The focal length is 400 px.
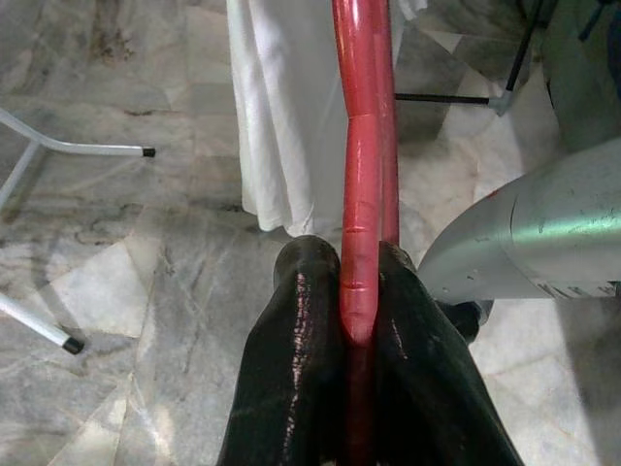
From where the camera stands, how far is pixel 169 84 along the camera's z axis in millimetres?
1105

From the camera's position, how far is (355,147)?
7.2 centimetres

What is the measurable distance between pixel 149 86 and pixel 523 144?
1019 millimetres

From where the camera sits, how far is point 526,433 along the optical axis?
2.333 feet

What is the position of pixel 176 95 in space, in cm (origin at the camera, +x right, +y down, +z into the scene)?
(-38.3, -38.0, 108.5)

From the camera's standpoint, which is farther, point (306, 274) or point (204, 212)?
point (204, 212)

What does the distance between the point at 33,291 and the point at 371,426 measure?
3.224ft

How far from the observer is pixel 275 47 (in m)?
0.424

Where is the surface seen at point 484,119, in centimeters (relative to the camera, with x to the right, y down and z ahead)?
(45.5, -30.6, 106.0)

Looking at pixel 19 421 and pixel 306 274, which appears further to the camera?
pixel 19 421

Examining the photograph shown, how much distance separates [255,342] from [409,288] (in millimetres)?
27

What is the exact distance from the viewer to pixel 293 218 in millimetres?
616

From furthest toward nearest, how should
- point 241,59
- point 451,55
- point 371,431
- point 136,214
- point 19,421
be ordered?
point 451,55 → point 136,214 → point 19,421 → point 241,59 → point 371,431

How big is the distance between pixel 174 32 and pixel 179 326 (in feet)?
3.063

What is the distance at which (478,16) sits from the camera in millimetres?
1256

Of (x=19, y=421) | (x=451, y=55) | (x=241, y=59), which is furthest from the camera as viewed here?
(x=451, y=55)

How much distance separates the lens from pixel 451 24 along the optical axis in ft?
4.066

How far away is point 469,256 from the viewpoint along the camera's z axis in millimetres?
331

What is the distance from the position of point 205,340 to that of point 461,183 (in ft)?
2.263

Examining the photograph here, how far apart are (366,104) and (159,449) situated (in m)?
0.790

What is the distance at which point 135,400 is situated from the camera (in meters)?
0.727

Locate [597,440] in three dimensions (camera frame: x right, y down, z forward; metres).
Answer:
(0.504, 0.369, 0.709)

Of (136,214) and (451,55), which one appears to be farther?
(451,55)
